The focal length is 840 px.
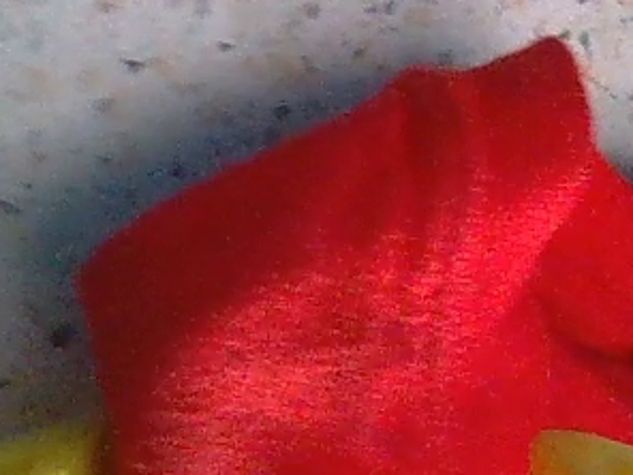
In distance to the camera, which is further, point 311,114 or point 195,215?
point 311,114

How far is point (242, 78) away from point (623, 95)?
0.306ft

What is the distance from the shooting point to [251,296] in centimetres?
9.1

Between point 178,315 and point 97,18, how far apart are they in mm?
35

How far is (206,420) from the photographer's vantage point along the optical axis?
0.297 feet

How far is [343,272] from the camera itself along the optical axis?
9.5 centimetres

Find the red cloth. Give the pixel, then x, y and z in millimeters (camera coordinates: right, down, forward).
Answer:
[353, 360], at (4, 14, 100)

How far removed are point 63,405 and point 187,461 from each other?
0.022 meters

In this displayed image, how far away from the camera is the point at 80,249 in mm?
100

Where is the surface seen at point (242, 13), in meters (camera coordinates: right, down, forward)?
(-0.010, -0.029, 0.106)

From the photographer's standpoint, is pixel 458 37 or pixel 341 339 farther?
pixel 458 37

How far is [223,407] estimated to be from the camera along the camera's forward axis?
91 mm

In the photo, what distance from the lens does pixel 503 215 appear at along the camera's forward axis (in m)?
0.103

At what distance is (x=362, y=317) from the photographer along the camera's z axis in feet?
0.322

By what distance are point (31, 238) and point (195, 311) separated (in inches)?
0.87

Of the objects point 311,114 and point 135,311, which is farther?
point 311,114

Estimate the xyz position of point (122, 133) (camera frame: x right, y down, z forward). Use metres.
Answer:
(-0.023, -0.013, 0.100)

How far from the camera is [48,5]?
0.090 m
